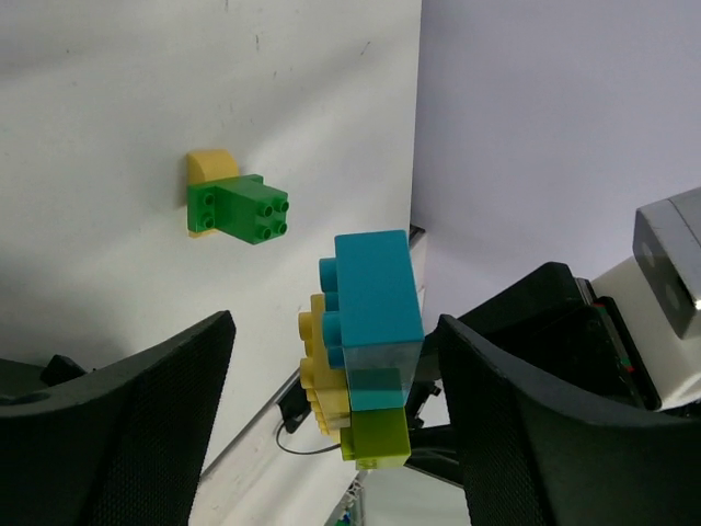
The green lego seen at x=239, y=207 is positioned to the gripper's left.
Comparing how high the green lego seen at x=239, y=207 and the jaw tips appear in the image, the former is higher.
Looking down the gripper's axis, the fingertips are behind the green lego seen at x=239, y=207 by 5.0 inches.
